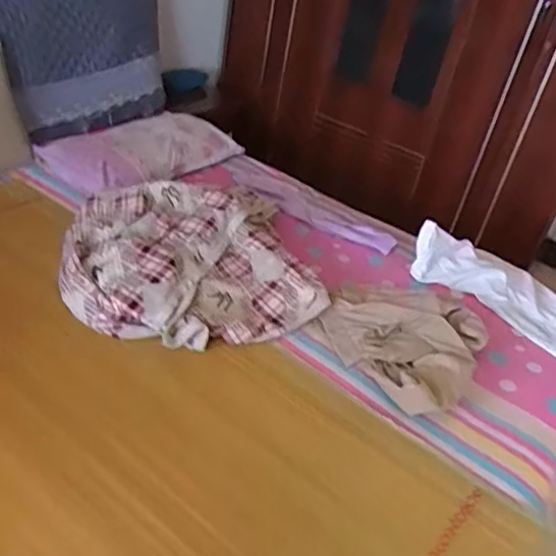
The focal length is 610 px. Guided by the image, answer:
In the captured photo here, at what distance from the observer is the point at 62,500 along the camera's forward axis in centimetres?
127.1

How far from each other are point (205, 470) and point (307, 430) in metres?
0.23

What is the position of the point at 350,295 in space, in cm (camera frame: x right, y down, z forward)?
(19.6, 4.8, 163.7)

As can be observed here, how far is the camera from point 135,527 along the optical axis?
1.21m

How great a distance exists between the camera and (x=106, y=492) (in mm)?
1272

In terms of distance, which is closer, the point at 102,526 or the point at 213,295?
the point at 102,526

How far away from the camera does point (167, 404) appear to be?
1407 millimetres

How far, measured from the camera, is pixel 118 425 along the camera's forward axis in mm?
1381

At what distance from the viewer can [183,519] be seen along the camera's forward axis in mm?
1205

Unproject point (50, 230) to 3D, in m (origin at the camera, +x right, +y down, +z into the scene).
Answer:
(-0.661, -0.138, 1.746)

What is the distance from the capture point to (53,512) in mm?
1250

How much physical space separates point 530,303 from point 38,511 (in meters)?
1.47

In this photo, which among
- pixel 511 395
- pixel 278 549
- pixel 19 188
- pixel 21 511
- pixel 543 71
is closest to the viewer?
pixel 278 549

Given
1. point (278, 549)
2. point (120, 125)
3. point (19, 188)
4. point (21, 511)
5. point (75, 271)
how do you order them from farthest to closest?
1. point (120, 125)
2. point (19, 188)
3. point (75, 271)
4. point (21, 511)
5. point (278, 549)

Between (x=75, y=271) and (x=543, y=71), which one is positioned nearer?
(x=75, y=271)

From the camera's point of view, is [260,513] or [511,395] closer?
[260,513]

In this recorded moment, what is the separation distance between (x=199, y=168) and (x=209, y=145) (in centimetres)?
12.8

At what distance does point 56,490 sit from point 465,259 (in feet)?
4.41

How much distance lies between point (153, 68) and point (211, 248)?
0.97m

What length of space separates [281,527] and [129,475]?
353mm

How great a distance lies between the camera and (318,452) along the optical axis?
4.247ft

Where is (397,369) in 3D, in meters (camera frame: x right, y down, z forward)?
(0.292, 0.223, 1.494)

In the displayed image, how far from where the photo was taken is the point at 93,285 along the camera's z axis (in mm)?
1389
